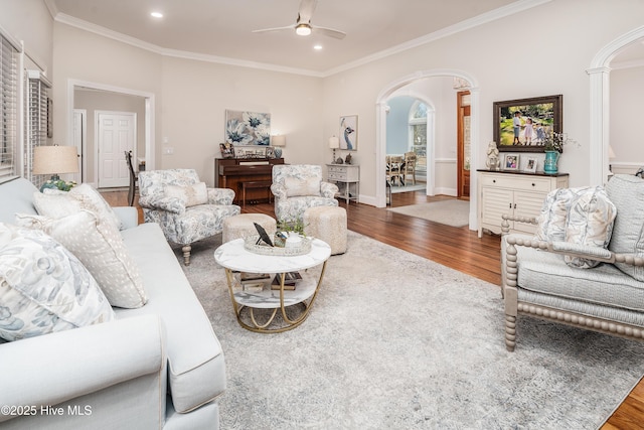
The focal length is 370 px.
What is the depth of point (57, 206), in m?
2.053
